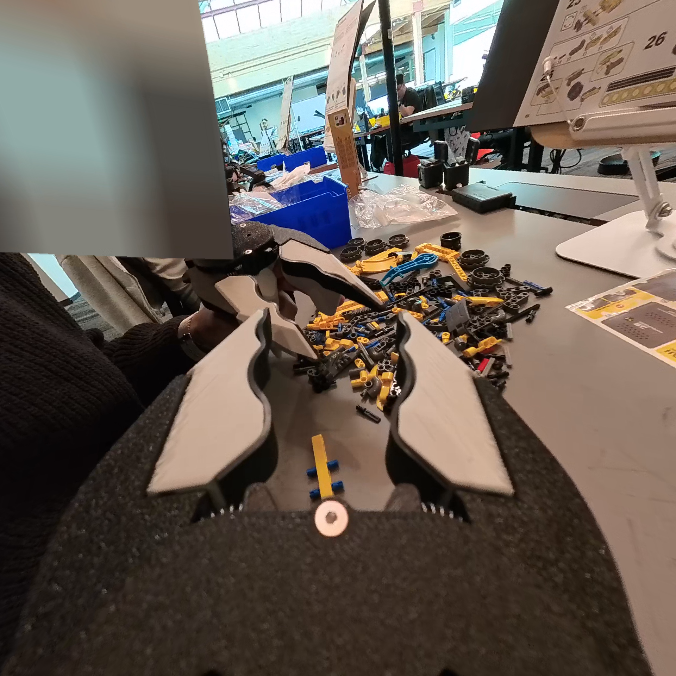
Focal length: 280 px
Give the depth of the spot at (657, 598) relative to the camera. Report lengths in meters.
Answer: Approximately 0.126 m.
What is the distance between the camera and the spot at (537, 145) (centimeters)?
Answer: It's about 199.5 cm away.
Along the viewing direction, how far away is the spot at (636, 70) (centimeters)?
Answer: 22.9 cm from the camera.
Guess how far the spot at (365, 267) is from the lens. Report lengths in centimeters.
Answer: Its depth is about 44.5 cm.
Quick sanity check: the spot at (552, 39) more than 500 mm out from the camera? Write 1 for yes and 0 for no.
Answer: 0
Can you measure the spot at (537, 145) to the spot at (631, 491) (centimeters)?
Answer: About 264.4 cm.
